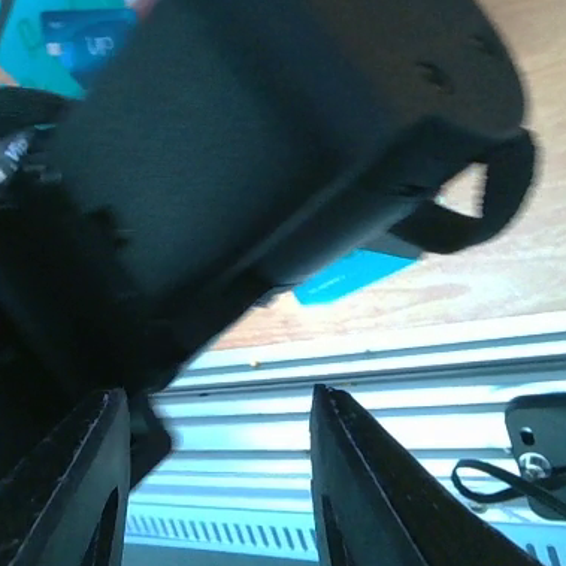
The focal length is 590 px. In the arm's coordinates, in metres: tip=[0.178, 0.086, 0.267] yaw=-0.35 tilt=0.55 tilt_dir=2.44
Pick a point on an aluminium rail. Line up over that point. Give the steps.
Aluminium rail: at (414, 365)
Where the gripper would land: (464, 163)
Gap right in the image ≈ -0.015 m
Gap up in the image ≈ -0.127 m
Image right, in the arm's axes = (cos(yaw), sin(yaw)) = (cos(-0.35), sin(-0.35)) = (0.939, -0.343)
Image up, in the arm's axes = (-sin(yaw), cos(yaw)) = (0.343, 0.939)
Move = gap right · image right + gap up · image up = -0.015 · (0.939, -0.343) + (-0.127) · (0.343, 0.939) = (-0.058, -0.114) m
New position = tip + move = (0.178, 0.086) + (-0.058, -0.114) = (0.120, -0.028) m
Distance to move = √((-0.058)² + (-0.114)²) = 0.128 m
Lined up before moving (within 0.02 m)? 0.128 ≥ 0.02, so no
